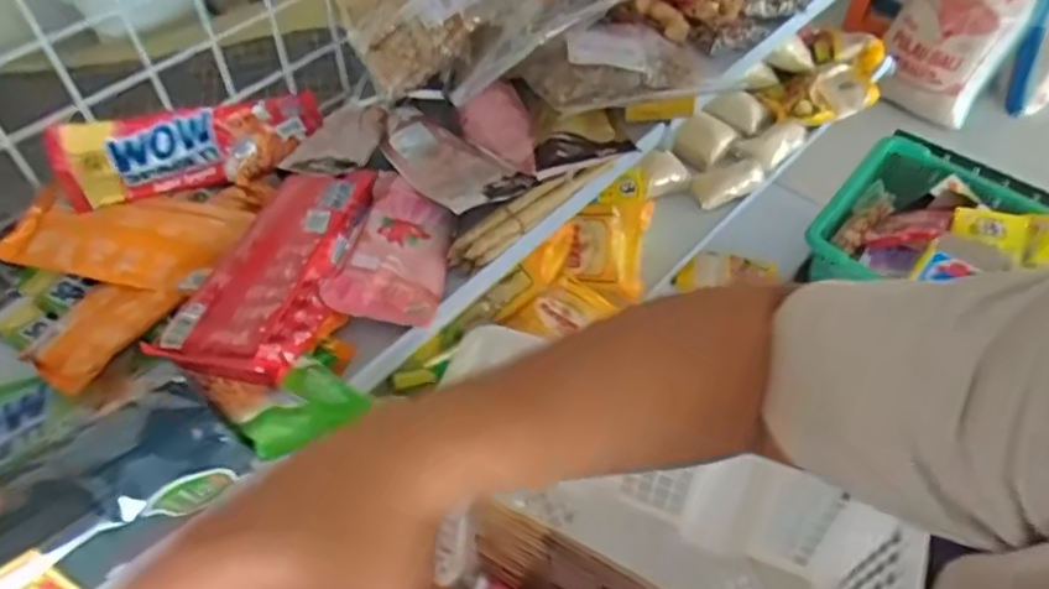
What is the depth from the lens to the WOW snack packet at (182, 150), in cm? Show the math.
Edges: (48, 162), (321, 124)
Actual size parallel to the image plane ≈ 25.9 cm
Size in the image = √((321 − 48)² + (162 − 124)²) = 276 px
Focal length ≈ 700 px
Distance from the camera = focal length × actual size / size in the image = 700 × 25.9 / 276 = 65.7 cm
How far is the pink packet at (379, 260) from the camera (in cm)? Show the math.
Edges: (403, 178), (333, 310)
Actual size parallel to the image plane ≈ 12.9 cm
Size in the image = √((403 − 333)² + (310 − 178)²) = 149 px
Distance from the camera = focal length × actual size / size in the image = 700 × 12.9 / 149 = 60.6 cm
